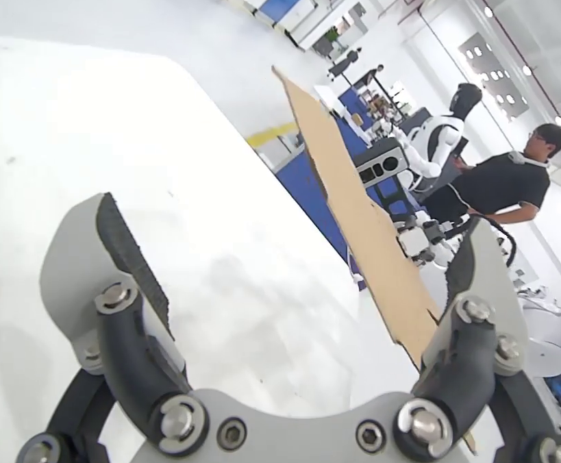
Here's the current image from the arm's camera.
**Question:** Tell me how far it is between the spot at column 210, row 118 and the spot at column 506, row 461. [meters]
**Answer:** Looks like 0.613 m.

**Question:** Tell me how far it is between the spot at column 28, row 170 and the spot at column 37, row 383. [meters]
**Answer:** Looks like 0.173 m.

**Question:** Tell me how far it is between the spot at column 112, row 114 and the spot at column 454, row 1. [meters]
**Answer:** Looks like 7.674 m.

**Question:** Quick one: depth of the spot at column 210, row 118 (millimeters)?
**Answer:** Looks like 595 mm.

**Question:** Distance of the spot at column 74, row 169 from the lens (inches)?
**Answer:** The depth is 12.4 in.

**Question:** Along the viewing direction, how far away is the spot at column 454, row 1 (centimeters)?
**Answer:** 567.7 cm, roughly.

